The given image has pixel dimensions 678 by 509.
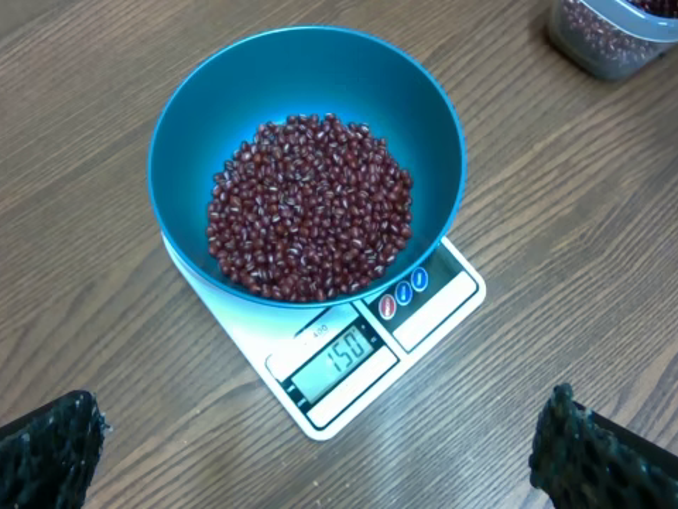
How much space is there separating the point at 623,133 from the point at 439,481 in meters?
0.296

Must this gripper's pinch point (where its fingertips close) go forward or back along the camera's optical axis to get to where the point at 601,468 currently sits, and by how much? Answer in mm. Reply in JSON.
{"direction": "back", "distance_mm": 19}

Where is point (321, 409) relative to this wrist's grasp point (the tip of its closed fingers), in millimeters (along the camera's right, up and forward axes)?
(-7, -61, 187)

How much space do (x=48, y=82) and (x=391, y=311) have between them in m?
0.346

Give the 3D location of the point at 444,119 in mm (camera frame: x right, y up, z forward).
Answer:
(58, 75, 256)

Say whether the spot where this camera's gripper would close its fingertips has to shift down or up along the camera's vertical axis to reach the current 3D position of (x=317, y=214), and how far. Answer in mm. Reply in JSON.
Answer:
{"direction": "up", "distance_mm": 58}

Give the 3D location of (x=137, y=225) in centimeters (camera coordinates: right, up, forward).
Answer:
(-15.1, 2.2, 33.8)

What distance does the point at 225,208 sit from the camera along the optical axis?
11.26 inches

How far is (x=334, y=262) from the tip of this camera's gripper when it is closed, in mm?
175

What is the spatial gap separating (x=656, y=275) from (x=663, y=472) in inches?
12.52

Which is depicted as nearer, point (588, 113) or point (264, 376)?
point (264, 376)

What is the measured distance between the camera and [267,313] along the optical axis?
29.8cm

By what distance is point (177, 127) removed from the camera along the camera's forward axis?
0.265 m

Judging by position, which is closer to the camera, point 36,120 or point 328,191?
point 328,191

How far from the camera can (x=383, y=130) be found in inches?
11.97

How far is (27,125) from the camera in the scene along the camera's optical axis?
0.367 metres

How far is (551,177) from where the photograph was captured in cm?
35.2

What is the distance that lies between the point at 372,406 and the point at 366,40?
8.81 inches

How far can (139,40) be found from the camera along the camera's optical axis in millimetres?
395

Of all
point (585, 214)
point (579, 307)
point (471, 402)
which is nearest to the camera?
point (471, 402)

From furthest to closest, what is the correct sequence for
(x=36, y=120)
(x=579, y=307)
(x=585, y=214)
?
(x=36, y=120)
(x=585, y=214)
(x=579, y=307)

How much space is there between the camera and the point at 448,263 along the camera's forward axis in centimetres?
31.0

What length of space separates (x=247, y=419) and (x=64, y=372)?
0.427ft

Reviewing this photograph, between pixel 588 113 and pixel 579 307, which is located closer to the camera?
pixel 579 307

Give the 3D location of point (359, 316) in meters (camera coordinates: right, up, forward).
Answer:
(0.013, -0.040, 0.298)

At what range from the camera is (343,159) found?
297mm

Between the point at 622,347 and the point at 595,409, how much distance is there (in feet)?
0.153
